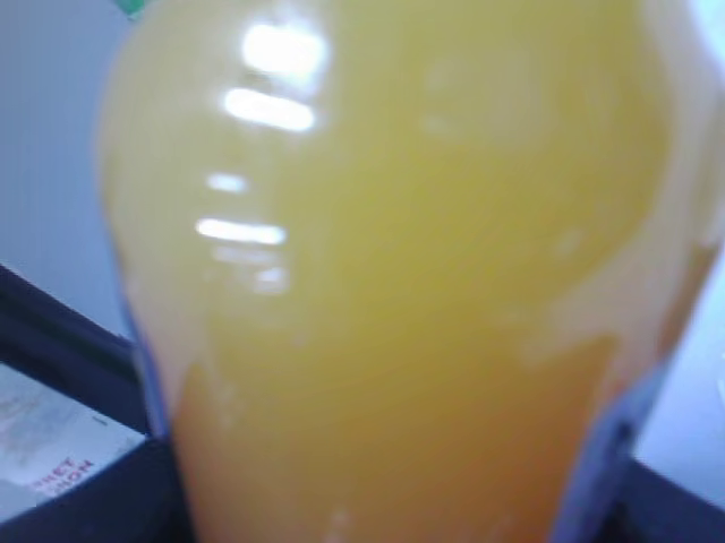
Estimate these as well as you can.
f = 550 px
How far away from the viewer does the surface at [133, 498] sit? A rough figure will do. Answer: Approximately 7 centimeters
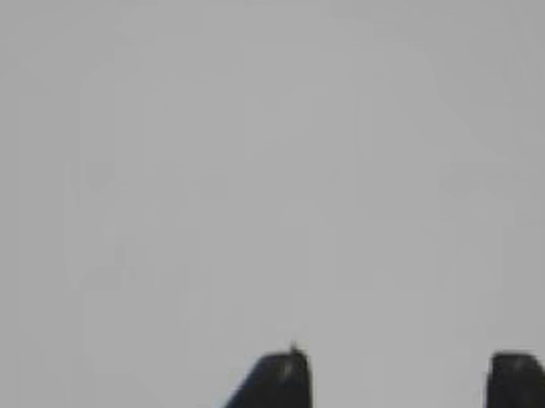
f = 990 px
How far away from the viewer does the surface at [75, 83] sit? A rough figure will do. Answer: Approximately 51 centimeters
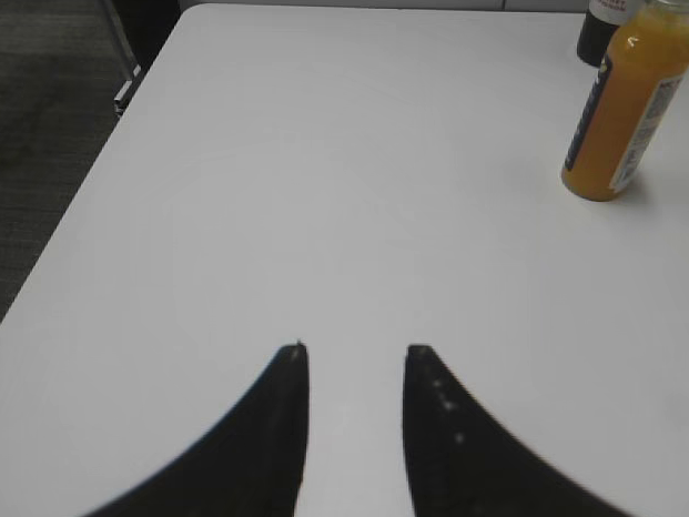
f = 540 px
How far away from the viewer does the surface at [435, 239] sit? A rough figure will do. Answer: Approximately 44 centimeters
